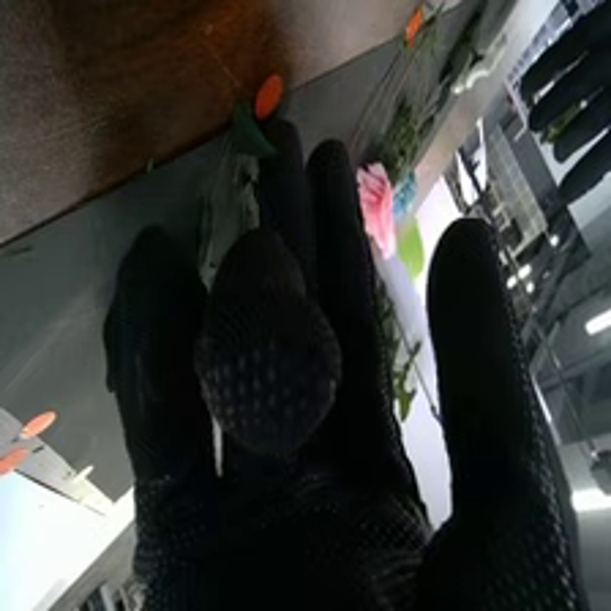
**Based on this photo, what's the distance between pixel (233, 137) and pixel (372, 200) (cm)?**
Approx. 15.1 cm.

**How far off is the pink flower from whoever took this picture (cm)?**
Approx. 25.7 cm.

**Pixel (249, 113) nearer to the lens than pixel (372, 162)?**
Yes.

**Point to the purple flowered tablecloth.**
No purple flowered tablecloth in this image.

